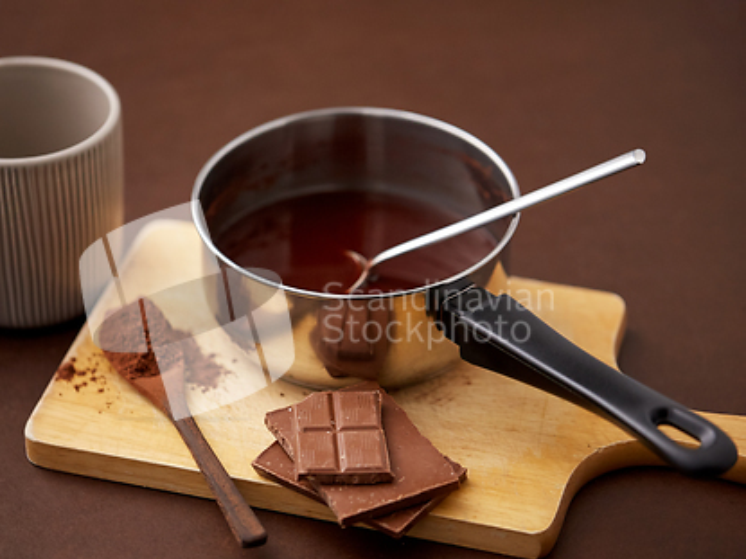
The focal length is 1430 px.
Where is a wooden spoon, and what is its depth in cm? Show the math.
Pixel: (173, 403)
Edge pixels: (119, 310), (257, 545)
Size in pixels = sqrt((257 - 119)**2 + (545 - 310)**2) = 273 px
Physical size ~ 12.8 cm
Depth = focal length * physical size / size in pixels = 1430 * 12.8 / 273 = 67.0 cm
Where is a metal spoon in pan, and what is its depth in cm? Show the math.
Pixel: (498, 211)
Edge pixels: (347, 290), (642, 153)
Size in pixels = sqrt((642 - 347)**2 + (290 - 153)**2) = 325 px
Physical size ~ 13.9 cm
Depth = focal length * physical size / size in pixels = 1430 * 13.9 / 325 = 61.2 cm
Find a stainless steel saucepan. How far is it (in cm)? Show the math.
Pixel: (435, 302)
Edge pixels: (225, 146), (721, 470)
Size in pixels = sqrt((721 - 225)**2 + (470 - 146)**2) = 592 px
Physical size ~ 27.4 cm
Depth = focal length * physical size / size in pixels = 1430 * 27.4 / 592 = 66.2 cm
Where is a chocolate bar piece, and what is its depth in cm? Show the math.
Pixel: (403, 464)
Edge pixels: (266, 425), (459, 482)
Size in pixels = sqrt((459 - 266)**2 + (482 - 425)**2) = 201 px
Physical size ~ 8.6 cm
Depth = focal length * physical size / size in pixels = 1430 * 8.6 / 201 = 61.2 cm
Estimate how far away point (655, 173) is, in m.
0.862
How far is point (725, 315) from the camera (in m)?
0.753
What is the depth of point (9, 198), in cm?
67.3
